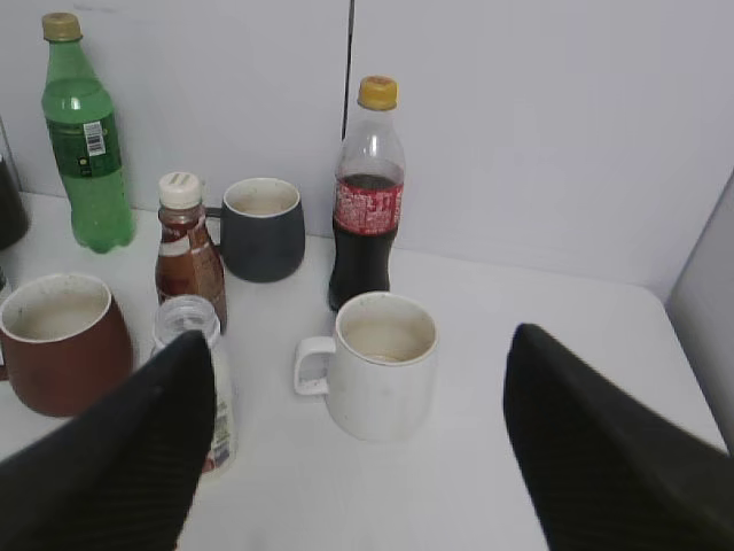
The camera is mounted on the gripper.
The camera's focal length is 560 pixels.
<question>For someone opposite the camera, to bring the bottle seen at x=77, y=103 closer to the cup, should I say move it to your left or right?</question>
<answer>left</answer>
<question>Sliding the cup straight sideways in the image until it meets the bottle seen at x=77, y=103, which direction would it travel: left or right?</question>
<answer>left</answer>
